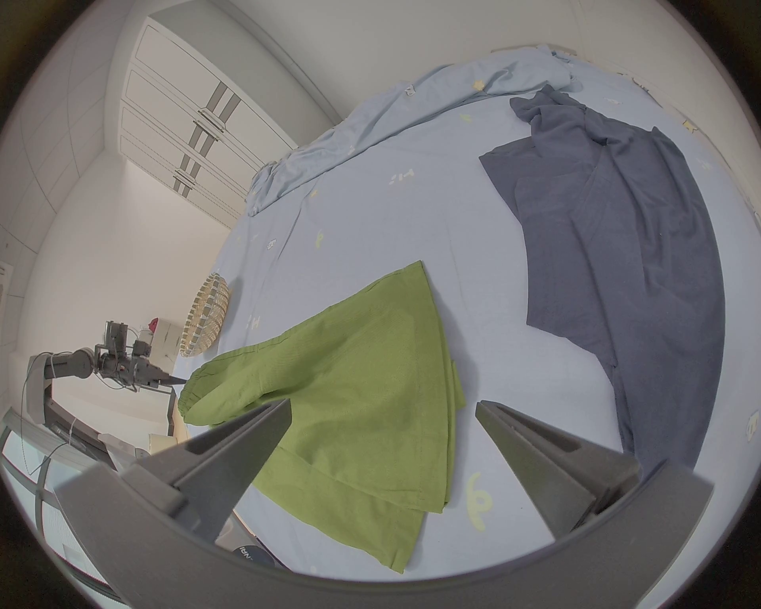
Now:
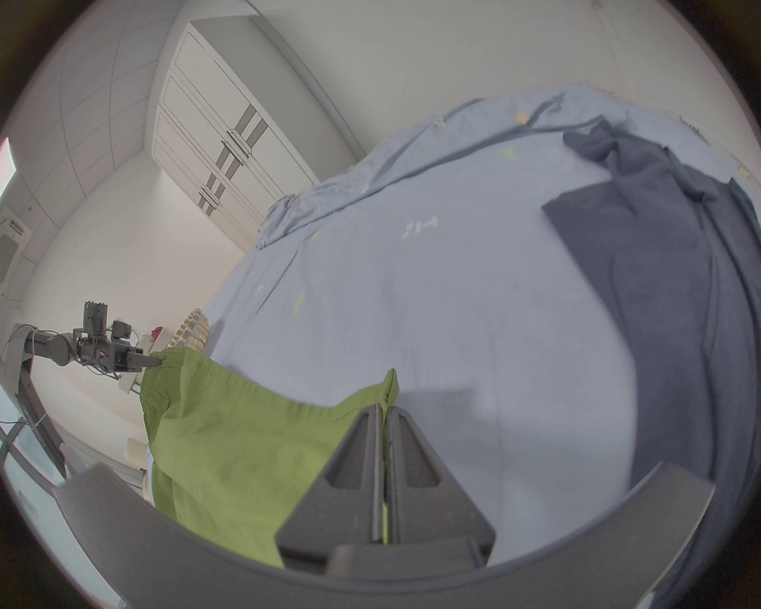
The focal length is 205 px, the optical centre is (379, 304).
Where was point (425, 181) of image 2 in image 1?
[401, 142]
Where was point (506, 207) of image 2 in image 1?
[458, 159]
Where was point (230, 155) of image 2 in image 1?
[203, 133]
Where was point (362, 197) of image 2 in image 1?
[349, 158]
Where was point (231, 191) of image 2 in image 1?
[207, 168]
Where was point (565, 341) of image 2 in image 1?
[484, 224]
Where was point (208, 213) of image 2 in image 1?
[185, 194]
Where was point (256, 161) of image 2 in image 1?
[231, 135]
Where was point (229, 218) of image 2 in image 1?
[207, 195]
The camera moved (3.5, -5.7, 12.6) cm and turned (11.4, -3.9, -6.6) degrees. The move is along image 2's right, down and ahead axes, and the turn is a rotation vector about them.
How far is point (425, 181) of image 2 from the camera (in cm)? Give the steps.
Same point in image 1: (401, 142)
Lens distortion: too large to triangulate
Estimated depth ≈ 34.8 cm
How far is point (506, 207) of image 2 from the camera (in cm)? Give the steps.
Same point in image 1: (458, 159)
Lens distortion: too large to triangulate
Estimated depth ≈ 19.2 cm
